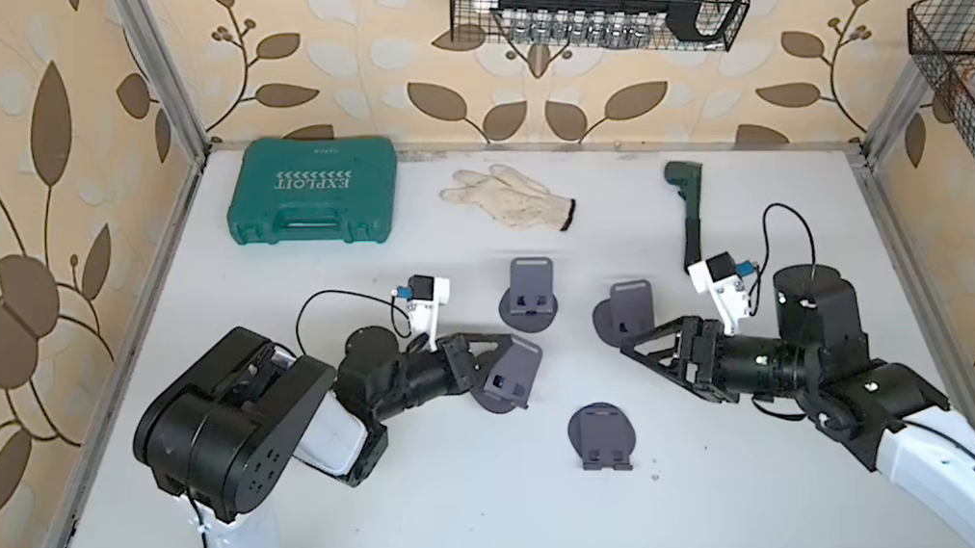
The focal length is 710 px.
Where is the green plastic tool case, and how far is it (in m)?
(286, 188), 1.113 m
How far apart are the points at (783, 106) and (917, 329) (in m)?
0.41
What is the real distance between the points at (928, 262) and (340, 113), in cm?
98.9
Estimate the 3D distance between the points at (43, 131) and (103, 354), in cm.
34.0
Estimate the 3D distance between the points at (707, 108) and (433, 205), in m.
0.49
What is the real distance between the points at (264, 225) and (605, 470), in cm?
59.9
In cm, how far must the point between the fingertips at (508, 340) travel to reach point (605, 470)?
19.5
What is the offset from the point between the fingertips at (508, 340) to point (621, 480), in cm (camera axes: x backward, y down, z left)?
1.7, 16.9, -14.0
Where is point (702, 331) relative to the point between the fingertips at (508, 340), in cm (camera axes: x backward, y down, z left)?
20.1, -4.3, -18.5
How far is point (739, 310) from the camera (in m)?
0.72
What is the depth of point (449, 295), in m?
0.85
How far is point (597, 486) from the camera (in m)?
0.86
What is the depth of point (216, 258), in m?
1.12
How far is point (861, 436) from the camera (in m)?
0.57
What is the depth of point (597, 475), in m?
0.87
